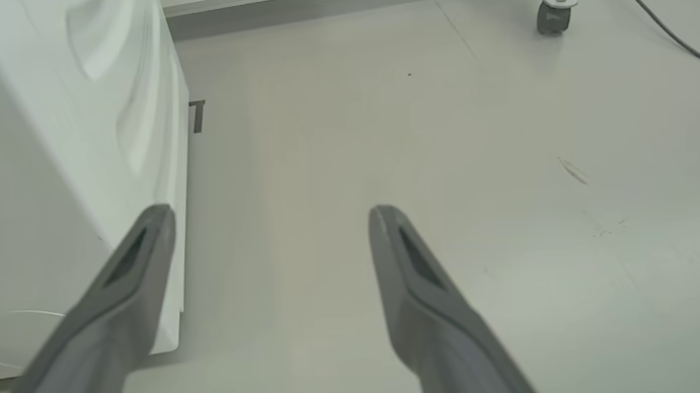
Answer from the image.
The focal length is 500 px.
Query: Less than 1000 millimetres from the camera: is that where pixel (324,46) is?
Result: Yes
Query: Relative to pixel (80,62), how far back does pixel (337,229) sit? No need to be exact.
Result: Pixel (337,229) is 229 millimetres farther back.
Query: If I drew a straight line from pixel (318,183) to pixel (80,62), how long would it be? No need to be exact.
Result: Roughly 327 millimetres.
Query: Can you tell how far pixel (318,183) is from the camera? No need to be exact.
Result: Somewhere near 600 millimetres.
